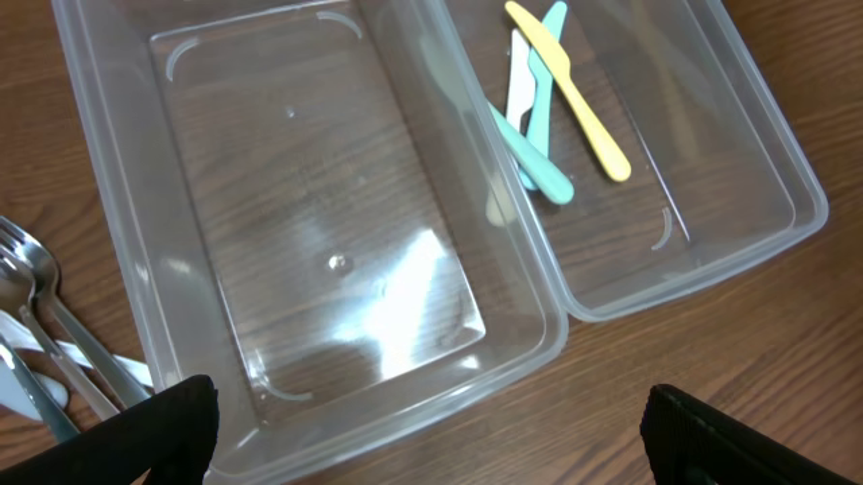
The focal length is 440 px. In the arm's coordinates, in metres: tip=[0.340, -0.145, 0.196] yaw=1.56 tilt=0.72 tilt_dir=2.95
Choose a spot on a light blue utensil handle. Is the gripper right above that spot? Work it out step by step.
Light blue utensil handle: pixel (549, 179)
Spot straight below the gripper: (381, 370)
Error right in the image ≈ 0.120 m
Error up in the image ≈ 0.139 m
Image right, in the arm's axes = (cos(yaw), sin(yaw)) = (cos(1.56), sin(1.56)) = (0.011, 1.000)
Image up, in the arm's axes = (-sin(yaw), cos(yaw)) = (-1.000, 0.011)
Move = error right × image right + error up × image up = 0.120 × (0.011, 1.000) + 0.139 × (-1.000, 0.011) = (-0.138, 0.122) m
Target = tip + move = (0.340, -0.145) + (-0.138, 0.122) = (0.202, -0.023) m
Length of the move = √((-0.138)² + 0.122²) = 0.184 m
Lined up (within 0.02 m)? 0.184 ≥ 0.02, so no
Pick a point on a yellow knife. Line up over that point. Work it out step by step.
Yellow knife: pixel (610, 154)
Spot straight below the gripper: (381, 370)
Error right in the image ≈ 0.171 m
Error up in the image ≈ 0.165 m
Image right, in the arm's axes = (cos(yaw), sin(yaw)) = (cos(1.56), sin(1.56)) = (0.011, 1.000)
Image up, in the arm's axes = (-sin(yaw), cos(yaw)) = (-1.000, 0.011)
Move = error right × image right + error up × image up = 0.171 × (0.011, 1.000) + 0.165 × (-1.000, 0.011) = (-0.163, 0.173) m
Target = tip + move = (0.340, -0.145) + (-0.163, 0.173) = (0.177, 0.028) m
Length of the move = √((-0.163)² + 0.173²) = 0.238 m
Lined up already (within 0.02 m)? 0.238 ≥ 0.02, so no
